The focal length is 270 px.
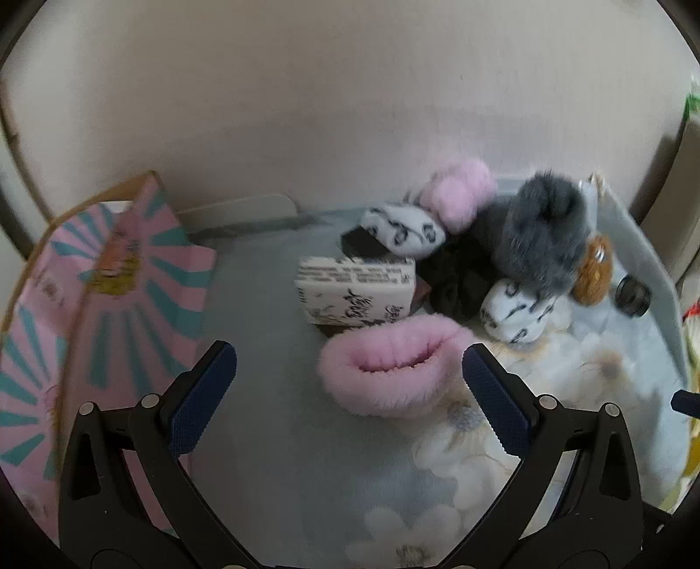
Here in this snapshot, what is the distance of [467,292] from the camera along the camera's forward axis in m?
0.160

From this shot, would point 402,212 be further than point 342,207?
No

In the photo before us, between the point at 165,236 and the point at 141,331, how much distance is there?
0.071 m

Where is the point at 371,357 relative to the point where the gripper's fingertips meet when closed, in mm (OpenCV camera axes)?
(10, 11, 1)

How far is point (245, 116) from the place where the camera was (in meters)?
0.165

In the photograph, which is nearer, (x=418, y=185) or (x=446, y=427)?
(x=446, y=427)

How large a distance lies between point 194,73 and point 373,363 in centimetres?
22.4

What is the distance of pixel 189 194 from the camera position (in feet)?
0.669

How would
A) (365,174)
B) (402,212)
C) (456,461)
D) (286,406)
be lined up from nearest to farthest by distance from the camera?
(456,461) < (286,406) < (402,212) < (365,174)

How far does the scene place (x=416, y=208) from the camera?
0.603 ft

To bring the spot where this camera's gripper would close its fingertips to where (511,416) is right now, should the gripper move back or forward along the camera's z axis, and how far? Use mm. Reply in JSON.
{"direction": "back", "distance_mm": 68}

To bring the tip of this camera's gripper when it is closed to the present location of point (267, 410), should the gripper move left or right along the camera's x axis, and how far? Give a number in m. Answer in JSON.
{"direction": "left", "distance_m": 0.051}

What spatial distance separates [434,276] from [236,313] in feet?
0.469

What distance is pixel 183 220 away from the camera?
214mm

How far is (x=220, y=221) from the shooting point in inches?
8.82

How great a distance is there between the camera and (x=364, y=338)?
133 mm

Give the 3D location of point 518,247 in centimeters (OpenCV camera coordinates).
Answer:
(8.9, -1.0, 12.4)

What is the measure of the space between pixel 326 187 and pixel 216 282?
0.120 m

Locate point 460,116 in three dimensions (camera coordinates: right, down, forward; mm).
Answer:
(83, -116, 173)

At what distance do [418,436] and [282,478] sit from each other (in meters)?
0.082

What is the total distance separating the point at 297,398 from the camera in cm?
14.7

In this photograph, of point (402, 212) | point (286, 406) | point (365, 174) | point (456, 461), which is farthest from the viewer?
point (365, 174)

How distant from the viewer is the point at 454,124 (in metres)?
0.178

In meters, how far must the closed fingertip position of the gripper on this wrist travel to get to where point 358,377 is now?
0.021

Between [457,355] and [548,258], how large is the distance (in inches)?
2.79

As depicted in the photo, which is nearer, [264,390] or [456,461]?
[456,461]

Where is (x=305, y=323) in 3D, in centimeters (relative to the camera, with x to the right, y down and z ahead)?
(-3.2, 3.9, 17.9)
